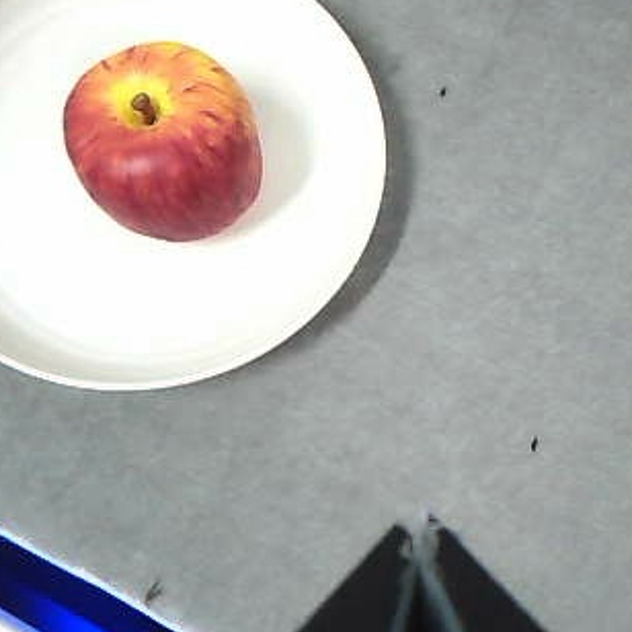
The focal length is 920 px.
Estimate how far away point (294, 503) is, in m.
0.373
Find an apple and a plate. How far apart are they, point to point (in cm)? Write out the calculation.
Apple: pixel (163, 148), depth ≈ 33.5 cm
Plate: pixel (81, 302), depth ≈ 38.2 cm
Gap across the image ≈ 7.1 cm
Depth gap = 38.2 - 33.5 = 4.7 cm
Straight-line distance = √(gap across the image² + depth gap²) = √(7.1² + 4.7²) = 8.5 cm
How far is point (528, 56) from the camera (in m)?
0.422
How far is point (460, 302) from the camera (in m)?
0.395
